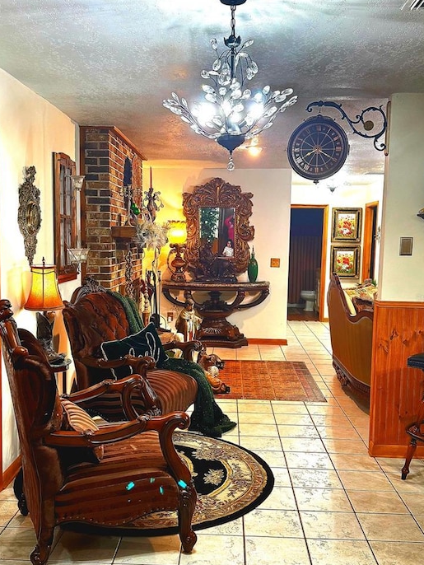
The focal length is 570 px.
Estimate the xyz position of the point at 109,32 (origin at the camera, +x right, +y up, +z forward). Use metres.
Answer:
(-0.46, 1.12, 2.56)

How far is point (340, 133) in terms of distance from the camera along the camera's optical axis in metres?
3.62

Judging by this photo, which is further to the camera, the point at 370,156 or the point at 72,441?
the point at 370,156

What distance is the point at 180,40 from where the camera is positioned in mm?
2665

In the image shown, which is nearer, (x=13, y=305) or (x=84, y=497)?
(x=84, y=497)

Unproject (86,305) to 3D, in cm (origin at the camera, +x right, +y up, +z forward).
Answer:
(-88, -16, 396)

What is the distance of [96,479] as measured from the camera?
2.46 metres

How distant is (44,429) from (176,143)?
395 centimetres

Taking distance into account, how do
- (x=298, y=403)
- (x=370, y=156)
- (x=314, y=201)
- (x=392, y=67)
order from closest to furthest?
(x=392, y=67)
(x=298, y=403)
(x=370, y=156)
(x=314, y=201)

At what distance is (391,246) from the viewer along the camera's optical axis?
3.78 metres

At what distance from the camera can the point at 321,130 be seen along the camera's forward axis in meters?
3.67

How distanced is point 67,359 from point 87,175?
193 cm

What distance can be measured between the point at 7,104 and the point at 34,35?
28.9 inches

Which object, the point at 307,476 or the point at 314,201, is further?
the point at 314,201

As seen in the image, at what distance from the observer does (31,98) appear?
3612 millimetres

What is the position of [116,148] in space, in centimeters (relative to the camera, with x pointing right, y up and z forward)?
(-86, 120, 511)

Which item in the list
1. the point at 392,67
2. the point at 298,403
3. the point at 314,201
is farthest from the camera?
the point at 314,201

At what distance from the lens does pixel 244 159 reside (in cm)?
674

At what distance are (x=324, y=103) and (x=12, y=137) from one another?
200cm

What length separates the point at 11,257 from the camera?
3313mm

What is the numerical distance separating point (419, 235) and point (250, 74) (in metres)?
1.83

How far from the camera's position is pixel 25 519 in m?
2.84

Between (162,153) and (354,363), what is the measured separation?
316cm
